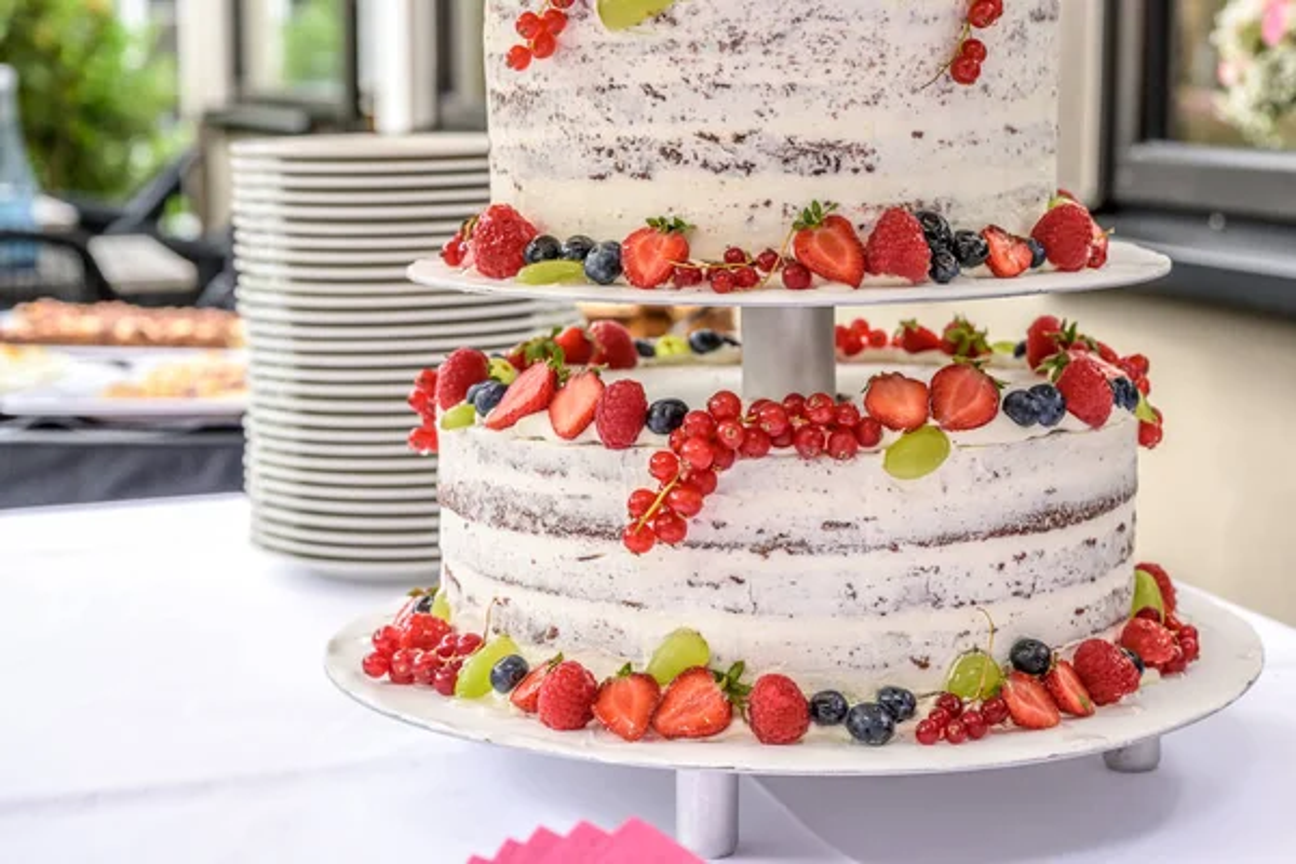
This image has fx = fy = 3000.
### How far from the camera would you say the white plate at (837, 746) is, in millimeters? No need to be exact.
1070

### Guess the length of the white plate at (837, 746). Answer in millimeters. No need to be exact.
328

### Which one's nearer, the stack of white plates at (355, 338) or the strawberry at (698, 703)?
strawberry

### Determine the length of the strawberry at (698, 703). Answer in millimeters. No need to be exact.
37

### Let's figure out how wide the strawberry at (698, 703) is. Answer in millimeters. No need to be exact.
25

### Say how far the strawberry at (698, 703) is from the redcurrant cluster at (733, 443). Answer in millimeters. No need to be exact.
94

